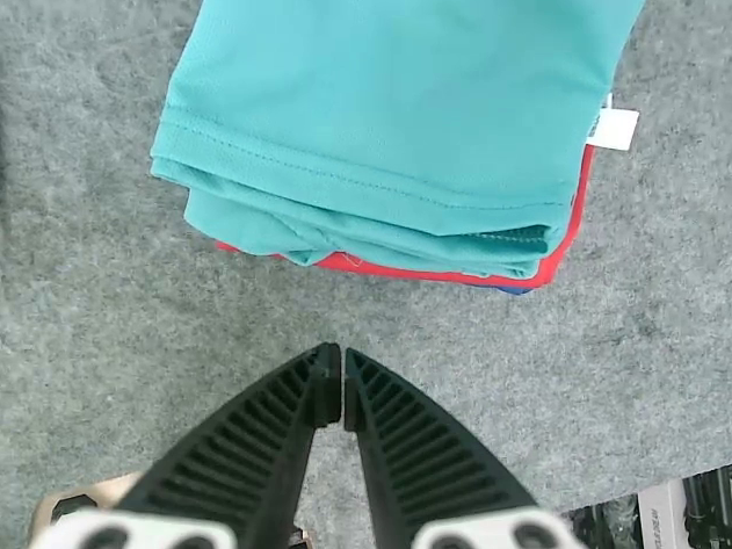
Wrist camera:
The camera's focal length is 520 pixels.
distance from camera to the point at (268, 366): 266 millimeters
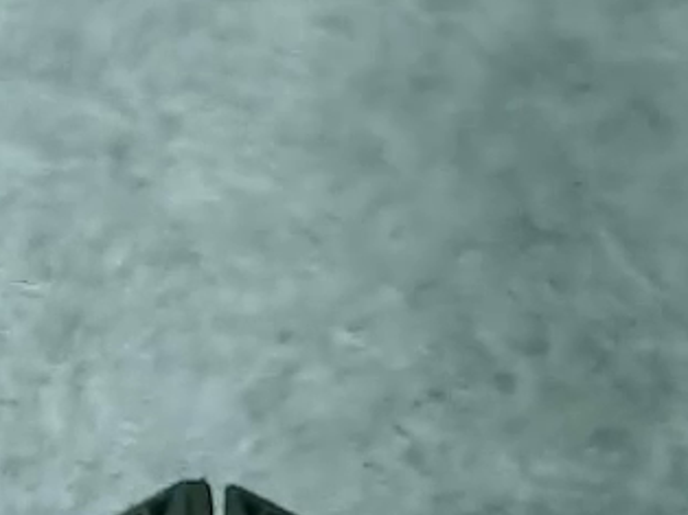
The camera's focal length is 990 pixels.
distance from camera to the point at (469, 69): 289 millimeters
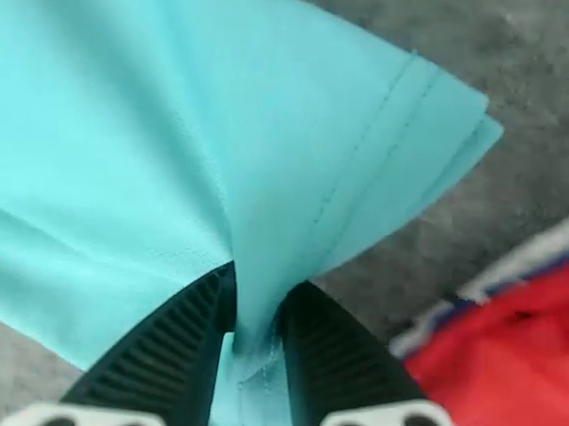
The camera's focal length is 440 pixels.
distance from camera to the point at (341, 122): 140 millimeters
